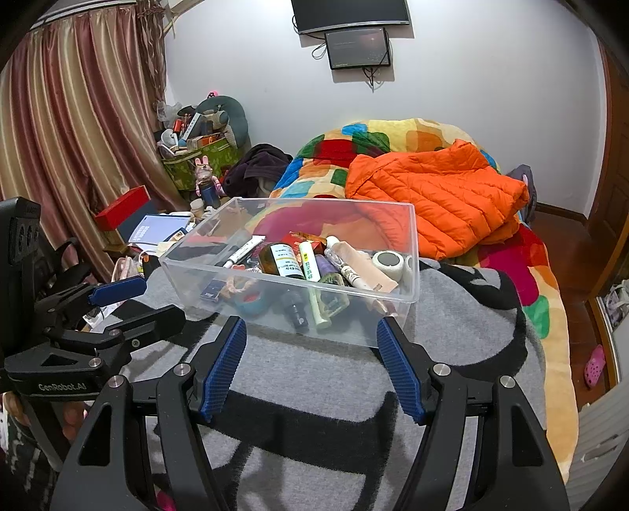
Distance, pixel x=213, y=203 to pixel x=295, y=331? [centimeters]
109
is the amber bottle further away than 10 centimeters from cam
yes
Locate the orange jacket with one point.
x=440, y=197
